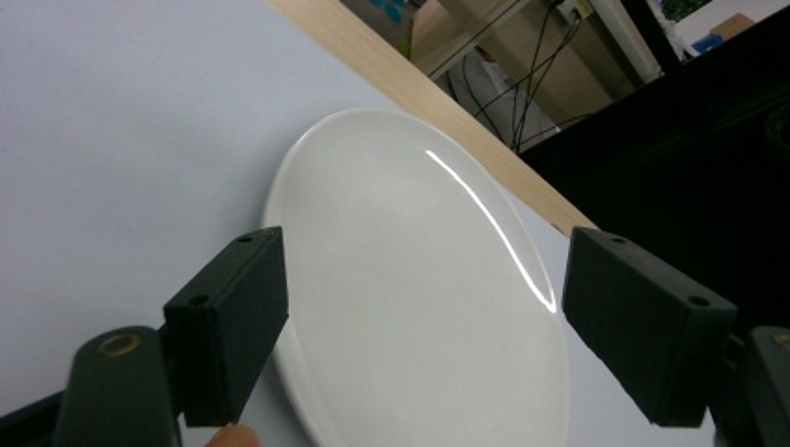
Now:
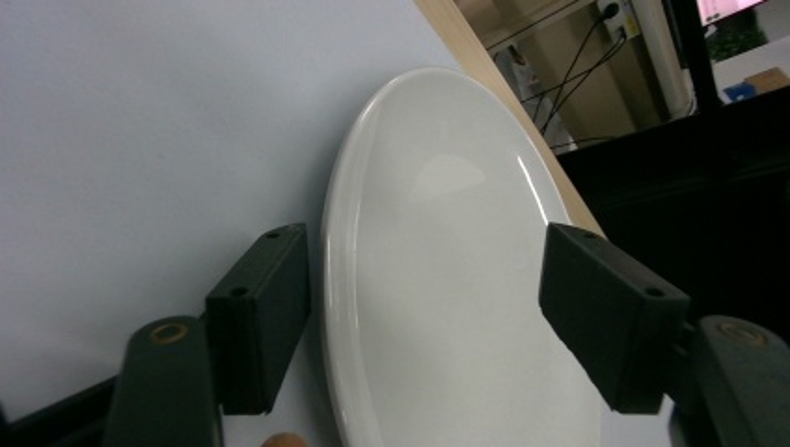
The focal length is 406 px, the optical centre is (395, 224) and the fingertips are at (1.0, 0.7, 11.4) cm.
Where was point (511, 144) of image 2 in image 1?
[452, 167]
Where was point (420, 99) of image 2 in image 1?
[348, 132]
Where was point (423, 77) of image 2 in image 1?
[351, 116]
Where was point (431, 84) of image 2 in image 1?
[357, 117]
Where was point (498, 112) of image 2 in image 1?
[434, 138]
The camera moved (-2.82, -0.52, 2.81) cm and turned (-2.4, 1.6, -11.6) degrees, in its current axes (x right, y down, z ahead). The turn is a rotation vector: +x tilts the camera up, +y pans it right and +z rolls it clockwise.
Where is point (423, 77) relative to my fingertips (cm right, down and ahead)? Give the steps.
In image 1: (351, 116)
Lens distortion: small
Corrected for the turn = (351, 116) rotated by (2.4, -1.6, 11.6) degrees = (364, 89)
Parallax in x = 364 - 423 = -59 px
Pixels from centre = 364 - 395 = -31 px
Depth = (focal length * move right - pixels from centre * move ahead) / parallax = (406 * (-2.82) - (-31) * 2.81) / (-59) = (-1144.92 - (-87.11)) / (-59) = -1057.81 / (-59) = 17.9 cm
Right of the camera = (x - centre x) * depth / focal length = (423 - 395) * 17.9 / 406 = 1.2 cm
Down from the camera = (y - centre y) * depth / focal length = (77 - 224) * 17.9 / 406 = -6.5 cm
From the fingertips = (right, down, depth) - fingertips = (1.2, -6.5, 17.9) - (1.0, 0.7, 11.4) = (0.2, -7.2, 6.5) cm
Between the fingers? no
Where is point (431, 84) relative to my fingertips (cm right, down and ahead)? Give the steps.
In image 1: (357, 117)
Lens distortion: small
Corrected for the turn = (357, 117) rotated by (2.4, -1.6, 11.6) degrees = (369, 92)
Parallax in x = 369 - 431 = -62 px
Pixels from centre = 369 - 395 = -26 px
Depth = (focal length * move right - pixels from centre * move ahead) / parallax = (406 * (-2.82) - (-26) * 2.81) / (-62) = (-1144.92 - (-73.06)) / (-62) = -1071.86 / (-62) = 17.3 cm
Right of the camera = (x - centre x) * depth / focal length = (431 - 395) * 17.3 / 406 = 1.5 cm
Down from the camera = (y - centre y) * depth / focal length = (84 - 224) * 17.3 / 406 = -6.0 cm
From the fingertips = (right, down, depth) - fingertips = (1.5, -6.0, 17.3) - (1.0, 0.7, 11.4) = (0.5, -6.7, 5.9) cm
Between the fingers? no
